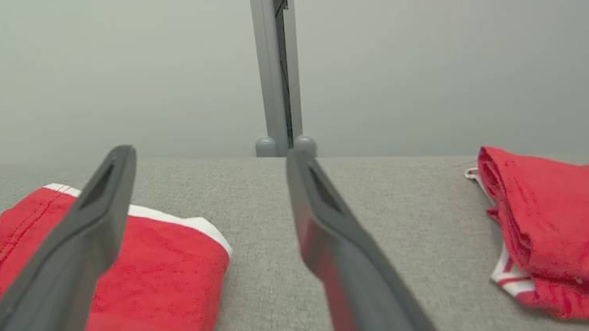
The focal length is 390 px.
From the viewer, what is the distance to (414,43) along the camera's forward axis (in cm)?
61.5

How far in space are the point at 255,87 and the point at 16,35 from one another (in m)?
0.490

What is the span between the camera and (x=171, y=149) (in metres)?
0.759

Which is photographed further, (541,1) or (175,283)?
(541,1)

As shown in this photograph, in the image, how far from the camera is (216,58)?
0.650 meters

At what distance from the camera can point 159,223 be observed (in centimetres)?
24.2

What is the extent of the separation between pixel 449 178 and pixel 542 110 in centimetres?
37.6

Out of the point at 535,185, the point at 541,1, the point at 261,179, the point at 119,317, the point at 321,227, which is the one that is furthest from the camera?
the point at 541,1

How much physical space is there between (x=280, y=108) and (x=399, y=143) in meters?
0.211

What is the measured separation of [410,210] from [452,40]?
1.248 feet

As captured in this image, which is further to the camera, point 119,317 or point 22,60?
point 22,60

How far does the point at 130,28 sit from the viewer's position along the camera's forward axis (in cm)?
63.1

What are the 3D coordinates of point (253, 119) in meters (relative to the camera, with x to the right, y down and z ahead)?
(-0.076, -0.084, 0.706)

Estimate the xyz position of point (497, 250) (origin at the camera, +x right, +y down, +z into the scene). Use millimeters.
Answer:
(131, 55, 288)

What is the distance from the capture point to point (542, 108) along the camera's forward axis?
0.651 meters

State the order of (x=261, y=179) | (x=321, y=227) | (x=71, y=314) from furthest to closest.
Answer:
(x=261, y=179), (x=321, y=227), (x=71, y=314)

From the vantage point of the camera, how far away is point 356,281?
0.075m

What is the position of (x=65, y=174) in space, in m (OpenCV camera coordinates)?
(-0.276, 0.012, 0.428)

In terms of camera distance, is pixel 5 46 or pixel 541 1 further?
pixel 5 46

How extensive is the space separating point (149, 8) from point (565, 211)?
0.607 metres

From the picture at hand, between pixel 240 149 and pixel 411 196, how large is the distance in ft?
1.451

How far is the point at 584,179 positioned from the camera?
0.312m

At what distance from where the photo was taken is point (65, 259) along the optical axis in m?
0.065
